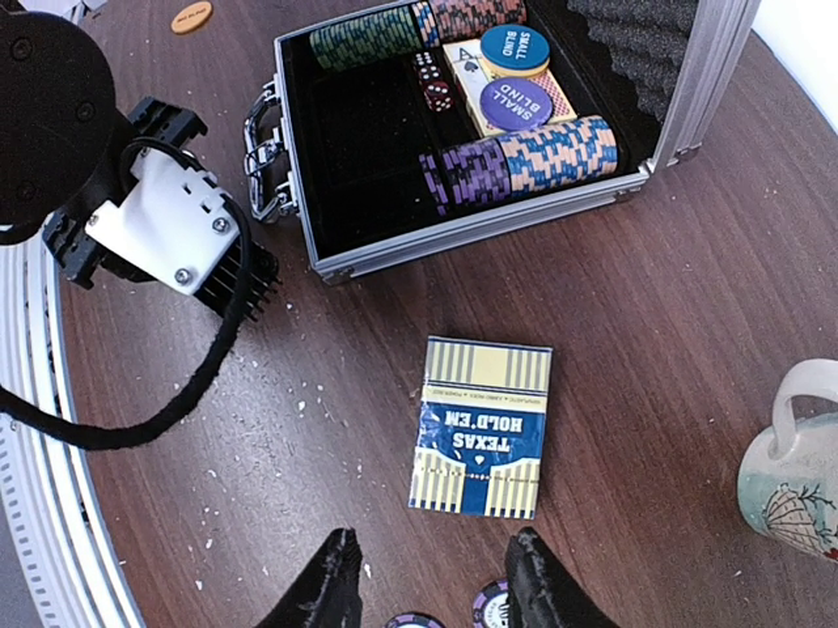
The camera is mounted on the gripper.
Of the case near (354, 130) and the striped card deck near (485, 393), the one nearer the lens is the striped card deck.
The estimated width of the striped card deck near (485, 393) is 6.4 cm.
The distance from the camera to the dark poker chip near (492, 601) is 20.8 cm.
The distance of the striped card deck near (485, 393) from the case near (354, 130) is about 19.8 cm.
